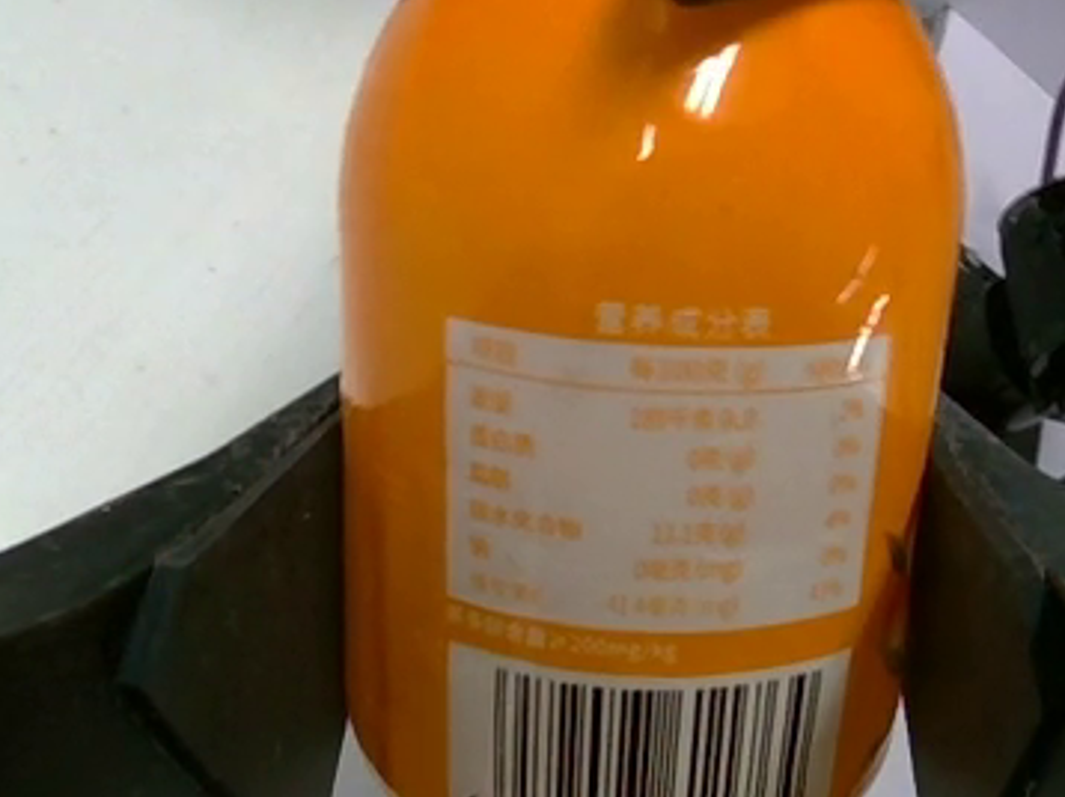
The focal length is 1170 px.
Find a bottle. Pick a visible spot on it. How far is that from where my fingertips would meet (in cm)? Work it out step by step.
Where the fingertips would meet: at (631, 398), depth ~ 14.9 cm
Bottle: at (652, 227), depth ~ 9.5 cm
Forward = object depth - fingertip depth = 9.5 - 14.9 = -5.4 cm
Right of the fingertips ~ 0.4 cm
Down from the fingertips ~ -2.0 cm
Distance = sqrt(forward**2 + right**2 + down**2) = sqrt((-5.4)**2 + 0.4**2 + (-2.0)**2) = 5.8 cm
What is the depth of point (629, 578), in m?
0.101
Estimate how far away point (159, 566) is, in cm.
8.3
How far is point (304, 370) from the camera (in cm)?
36.6
